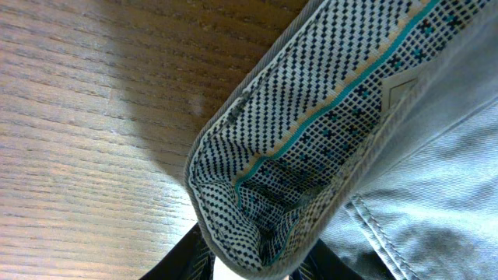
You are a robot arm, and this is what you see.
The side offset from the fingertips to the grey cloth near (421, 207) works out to 6.3 centimetres right.
